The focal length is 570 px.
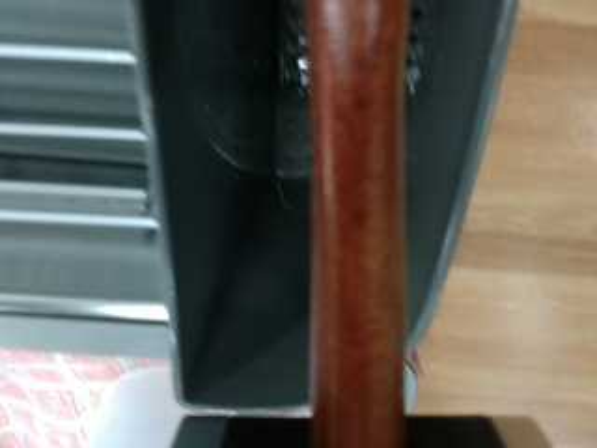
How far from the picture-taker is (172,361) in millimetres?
131

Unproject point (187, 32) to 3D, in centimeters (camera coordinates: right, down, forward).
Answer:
(-2.2, -3.6, 10.7)

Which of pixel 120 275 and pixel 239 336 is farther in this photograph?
pixel 120 275

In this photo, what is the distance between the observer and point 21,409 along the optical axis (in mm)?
249

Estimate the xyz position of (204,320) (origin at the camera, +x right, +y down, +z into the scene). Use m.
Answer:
(-0.026, 0.025, 0.146)

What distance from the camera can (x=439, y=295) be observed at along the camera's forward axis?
10.9 cm

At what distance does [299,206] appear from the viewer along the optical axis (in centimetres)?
20.5

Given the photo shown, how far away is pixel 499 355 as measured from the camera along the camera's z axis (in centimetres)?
35.2

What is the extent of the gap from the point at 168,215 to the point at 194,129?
0.021 m

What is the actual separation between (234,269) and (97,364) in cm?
8.4

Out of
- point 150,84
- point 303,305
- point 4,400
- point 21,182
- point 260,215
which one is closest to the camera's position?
point 150,84

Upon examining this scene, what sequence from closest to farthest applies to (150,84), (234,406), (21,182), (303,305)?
(150,84)
(234,406)
(303,305)
(21,182)

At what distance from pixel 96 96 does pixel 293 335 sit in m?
0.130

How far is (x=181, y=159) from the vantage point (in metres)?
0.113

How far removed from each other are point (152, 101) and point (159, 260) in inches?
3.94

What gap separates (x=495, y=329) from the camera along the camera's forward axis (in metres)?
0.339

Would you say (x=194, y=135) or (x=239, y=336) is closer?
(x=194, y=135)

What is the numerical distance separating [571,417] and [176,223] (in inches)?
14.36

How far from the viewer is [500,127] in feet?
0.853

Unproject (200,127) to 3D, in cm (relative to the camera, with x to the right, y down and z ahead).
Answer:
(-2.3, -2.1, 12.3)

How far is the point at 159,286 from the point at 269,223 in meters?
0.043

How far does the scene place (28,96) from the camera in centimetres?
22.5

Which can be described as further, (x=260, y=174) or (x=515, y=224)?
(x=515, y=224)
